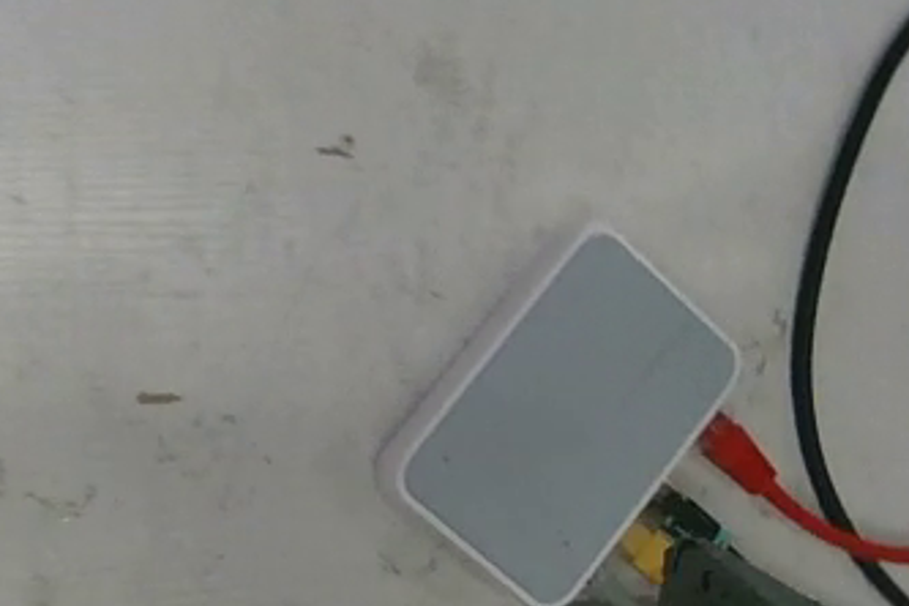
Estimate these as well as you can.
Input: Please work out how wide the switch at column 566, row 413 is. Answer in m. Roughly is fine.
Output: I'd put it at 0.10 meters.
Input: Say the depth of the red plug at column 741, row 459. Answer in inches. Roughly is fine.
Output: Looks like 15 inches.
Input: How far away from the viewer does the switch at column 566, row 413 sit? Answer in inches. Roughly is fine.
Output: Somewhere near 14 inches.
